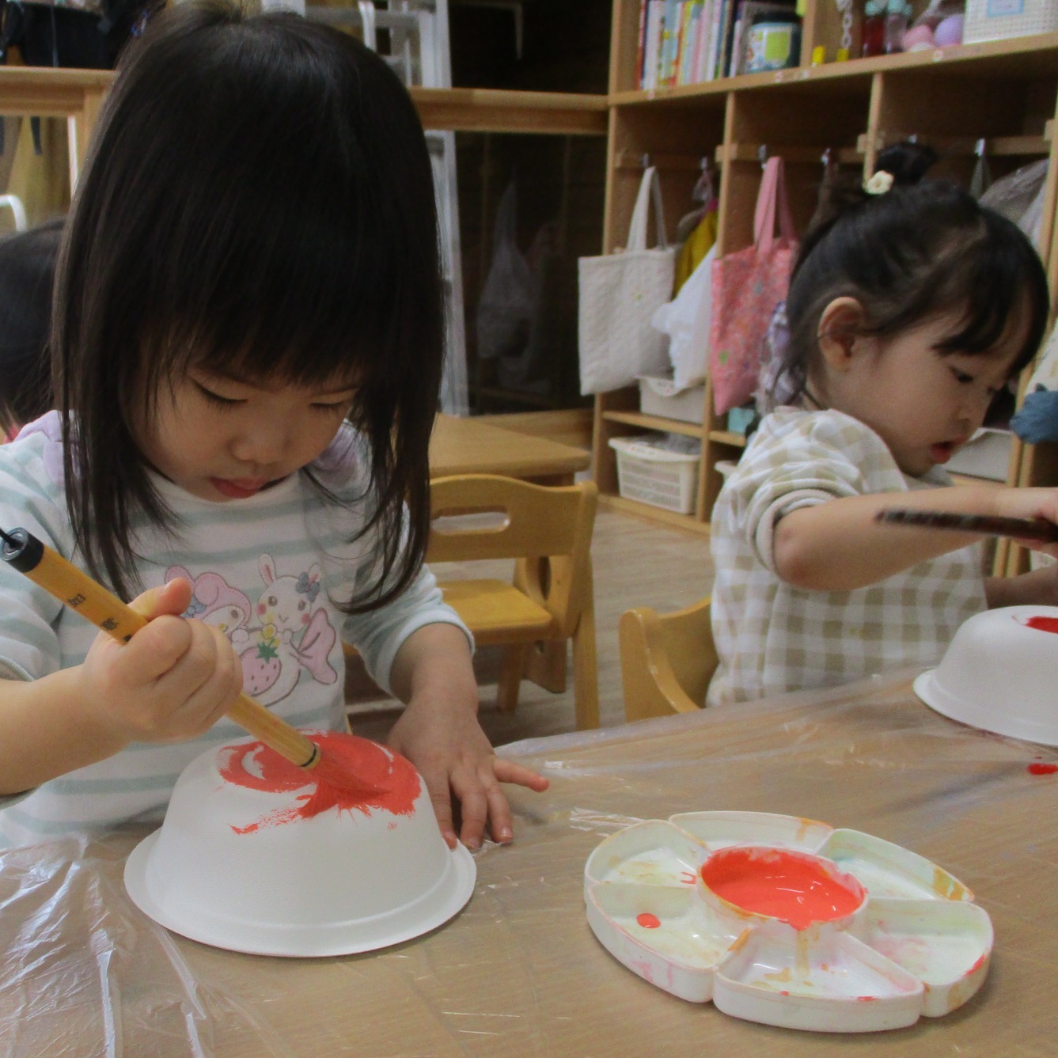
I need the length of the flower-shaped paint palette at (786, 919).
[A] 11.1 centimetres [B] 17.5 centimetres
[B]
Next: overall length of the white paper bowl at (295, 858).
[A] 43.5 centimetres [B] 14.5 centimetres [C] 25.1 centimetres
[B]
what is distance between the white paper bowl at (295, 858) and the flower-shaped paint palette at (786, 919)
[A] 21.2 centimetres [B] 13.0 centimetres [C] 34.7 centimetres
[A]
